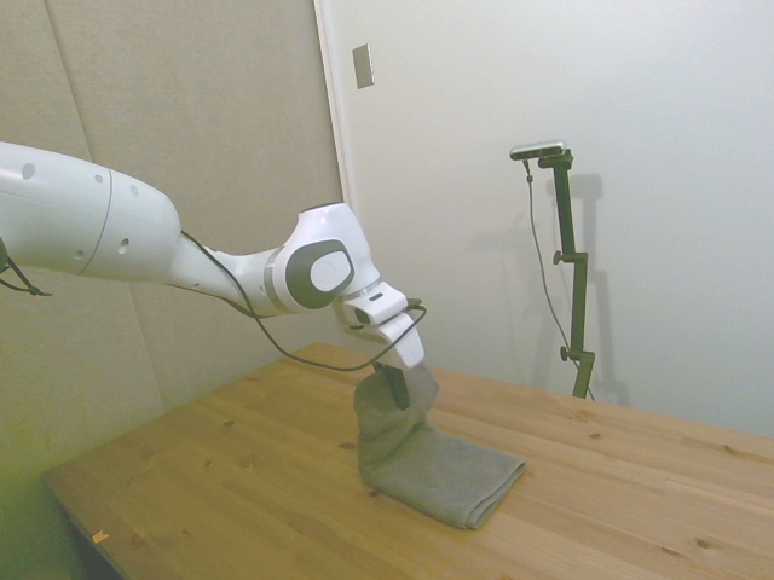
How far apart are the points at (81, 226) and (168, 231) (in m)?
0.08
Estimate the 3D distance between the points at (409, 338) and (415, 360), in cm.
3.3
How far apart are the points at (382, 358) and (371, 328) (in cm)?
6.7
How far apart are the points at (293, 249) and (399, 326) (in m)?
0.18
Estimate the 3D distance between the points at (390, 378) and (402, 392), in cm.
3.3
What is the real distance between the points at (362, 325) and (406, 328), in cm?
8.1
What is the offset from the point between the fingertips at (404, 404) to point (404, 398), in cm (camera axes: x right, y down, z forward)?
0.0, -1.3, -1.2
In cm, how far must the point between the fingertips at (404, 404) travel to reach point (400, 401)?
1.8
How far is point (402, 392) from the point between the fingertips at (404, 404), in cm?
3.0
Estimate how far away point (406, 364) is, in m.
0.67
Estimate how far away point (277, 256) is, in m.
0.63
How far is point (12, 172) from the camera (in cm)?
39.0
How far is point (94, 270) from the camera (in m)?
0.46
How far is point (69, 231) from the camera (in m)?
0.42
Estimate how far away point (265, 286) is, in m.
0.64
